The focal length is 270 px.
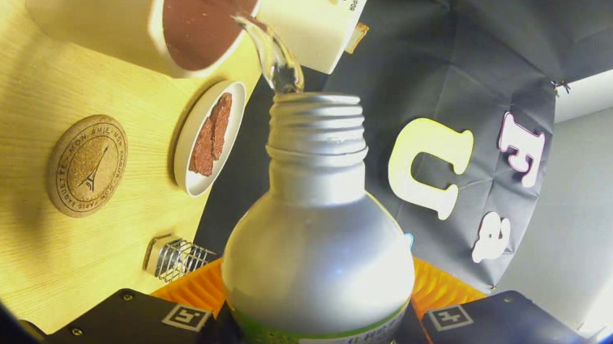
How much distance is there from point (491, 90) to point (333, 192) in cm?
109.2

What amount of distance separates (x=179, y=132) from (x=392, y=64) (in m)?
0.686

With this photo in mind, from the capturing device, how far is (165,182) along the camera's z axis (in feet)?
1.091

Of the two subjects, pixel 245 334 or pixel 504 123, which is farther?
pixel 504 123

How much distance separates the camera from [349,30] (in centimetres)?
33.9

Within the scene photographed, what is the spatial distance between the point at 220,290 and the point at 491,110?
1087mm

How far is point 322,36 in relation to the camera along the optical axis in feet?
1.161

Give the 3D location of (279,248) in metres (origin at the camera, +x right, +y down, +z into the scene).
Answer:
(-0.008, 0.025, 0.074)

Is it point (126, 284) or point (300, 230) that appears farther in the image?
point (126, 284)

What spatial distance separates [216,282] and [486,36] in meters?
1.278

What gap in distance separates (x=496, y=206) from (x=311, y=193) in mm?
1095

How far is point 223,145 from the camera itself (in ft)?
1.613

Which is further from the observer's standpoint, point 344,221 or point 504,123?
point 504,123

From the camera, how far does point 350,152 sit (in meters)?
0.076

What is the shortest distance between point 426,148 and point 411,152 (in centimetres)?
6.1

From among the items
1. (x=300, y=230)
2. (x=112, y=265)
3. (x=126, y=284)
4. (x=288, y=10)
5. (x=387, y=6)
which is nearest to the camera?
(x=300, y=230)

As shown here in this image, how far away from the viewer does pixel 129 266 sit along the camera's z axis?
0.263 m

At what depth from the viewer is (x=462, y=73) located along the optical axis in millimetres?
784

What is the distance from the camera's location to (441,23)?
0.758m

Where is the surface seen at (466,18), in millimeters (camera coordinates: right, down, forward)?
(660, -711, 766)

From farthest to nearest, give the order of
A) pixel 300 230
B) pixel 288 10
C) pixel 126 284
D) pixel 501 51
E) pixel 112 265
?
pixel 501 51, pixel 288 10, pixel 126 284, pixel 112 265, pixel 300 230

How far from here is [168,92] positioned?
0.829 feet

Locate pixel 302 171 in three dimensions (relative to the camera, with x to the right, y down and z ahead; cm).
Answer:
(-0.1, 0.0, 7.6)
